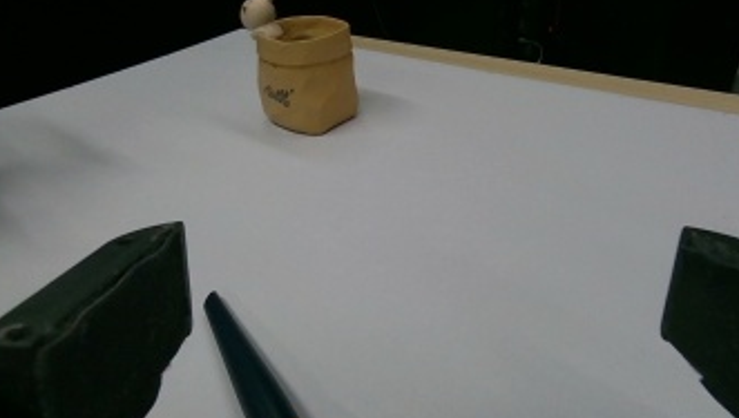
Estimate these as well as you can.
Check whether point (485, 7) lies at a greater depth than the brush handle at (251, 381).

yes

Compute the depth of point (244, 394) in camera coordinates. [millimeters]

Point (244, 394) sits about 190mm away.

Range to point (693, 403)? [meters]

About 0.18m.

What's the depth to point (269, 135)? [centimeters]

About 40cm from the camera.

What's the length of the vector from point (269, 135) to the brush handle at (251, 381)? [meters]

Straight line: 0.25m.

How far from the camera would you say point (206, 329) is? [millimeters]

237mm.

